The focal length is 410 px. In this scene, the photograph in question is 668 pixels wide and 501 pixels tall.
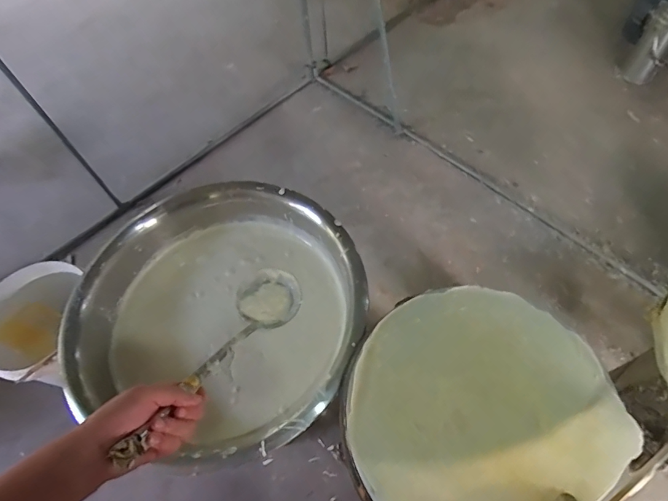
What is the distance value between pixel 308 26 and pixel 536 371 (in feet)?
7.167

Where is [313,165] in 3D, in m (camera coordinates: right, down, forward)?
(-0.095, -0.420, 2.044)

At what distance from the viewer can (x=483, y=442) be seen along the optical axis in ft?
1.775

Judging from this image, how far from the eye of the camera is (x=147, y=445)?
1.224 feet

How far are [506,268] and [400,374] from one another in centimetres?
117.7

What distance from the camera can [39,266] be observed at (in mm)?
1030

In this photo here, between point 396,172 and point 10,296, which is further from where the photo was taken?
point 396,172

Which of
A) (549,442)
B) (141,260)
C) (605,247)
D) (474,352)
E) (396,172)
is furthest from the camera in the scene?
(396,172)

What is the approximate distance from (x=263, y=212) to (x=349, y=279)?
11.16 inches

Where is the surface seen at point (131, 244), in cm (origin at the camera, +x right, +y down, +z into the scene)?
(-43.4, -1.1, 90.9)

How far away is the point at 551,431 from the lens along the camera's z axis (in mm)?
542

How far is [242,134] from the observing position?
2.152 metres

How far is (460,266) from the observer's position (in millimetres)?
1630

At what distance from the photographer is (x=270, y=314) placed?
0.624m

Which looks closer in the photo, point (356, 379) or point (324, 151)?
point (356, 379)

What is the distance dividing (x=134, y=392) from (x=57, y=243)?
7.087 ft

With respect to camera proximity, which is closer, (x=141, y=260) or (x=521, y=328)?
(x=521, y=328)

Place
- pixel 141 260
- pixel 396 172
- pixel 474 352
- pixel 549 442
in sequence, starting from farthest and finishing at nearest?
pixel 396 172 > pixel 141 260 > pixel 474 352 > pixel 549 442

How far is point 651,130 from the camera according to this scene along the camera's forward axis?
1.956 m

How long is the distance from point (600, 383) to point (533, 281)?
107.7cm

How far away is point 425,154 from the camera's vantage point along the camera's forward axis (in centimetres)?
195.7

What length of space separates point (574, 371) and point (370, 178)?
4.909 ft

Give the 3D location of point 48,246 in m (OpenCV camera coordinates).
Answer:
(-1.449, -0.018, 2.176)
